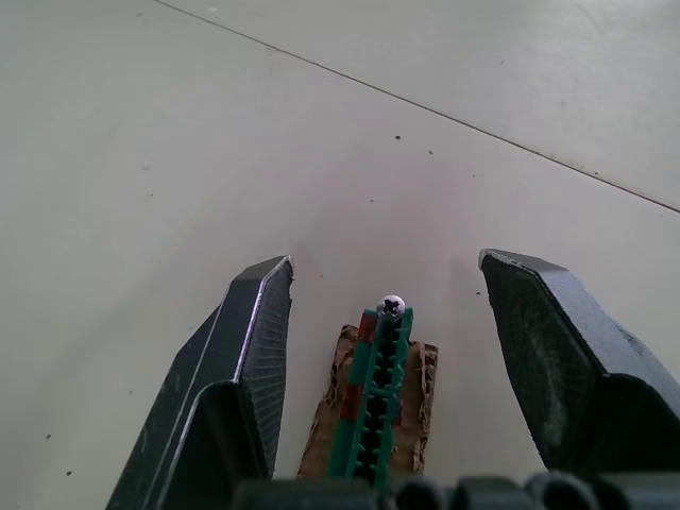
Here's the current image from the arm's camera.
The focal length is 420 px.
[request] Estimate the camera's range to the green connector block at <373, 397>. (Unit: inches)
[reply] ~3.4in.
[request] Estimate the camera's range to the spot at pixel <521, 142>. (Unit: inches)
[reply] ~5.6in.
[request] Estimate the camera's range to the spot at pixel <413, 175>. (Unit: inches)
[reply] ~5.2in.
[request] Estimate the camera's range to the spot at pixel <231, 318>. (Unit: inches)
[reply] ~2.8in.
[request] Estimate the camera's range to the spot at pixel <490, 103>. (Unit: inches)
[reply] ~6.0in.
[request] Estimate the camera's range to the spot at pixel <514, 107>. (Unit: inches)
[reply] ~6.0in.
